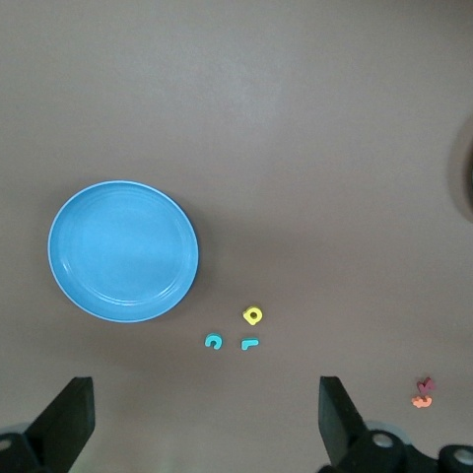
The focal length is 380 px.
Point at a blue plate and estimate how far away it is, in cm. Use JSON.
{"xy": [122, 240], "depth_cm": 52.6}
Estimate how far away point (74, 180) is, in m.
0.506
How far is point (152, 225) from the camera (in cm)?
52.3
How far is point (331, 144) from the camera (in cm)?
51.6
